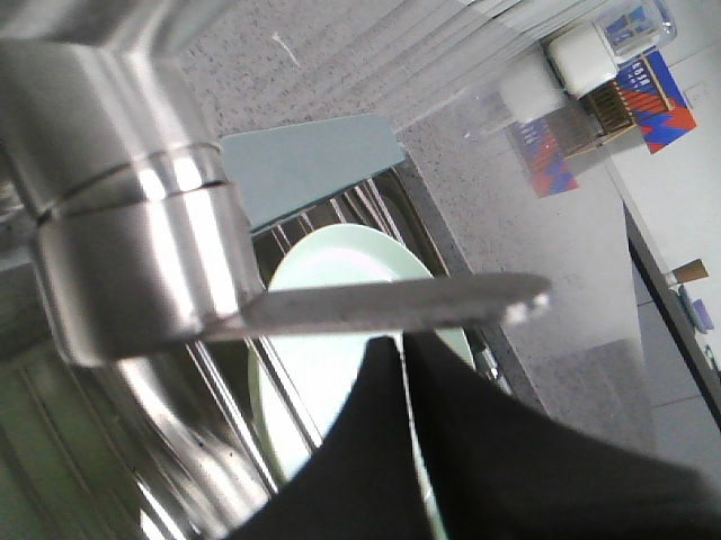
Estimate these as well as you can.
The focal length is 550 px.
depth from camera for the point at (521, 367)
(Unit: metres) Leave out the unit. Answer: 0.465
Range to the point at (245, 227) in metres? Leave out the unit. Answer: 0.126
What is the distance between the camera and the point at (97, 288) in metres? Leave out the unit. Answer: 0.106
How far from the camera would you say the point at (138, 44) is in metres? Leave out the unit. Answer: 0.102
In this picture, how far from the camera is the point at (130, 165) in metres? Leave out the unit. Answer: 0.104
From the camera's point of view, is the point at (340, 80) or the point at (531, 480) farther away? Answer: point at (340, 80)
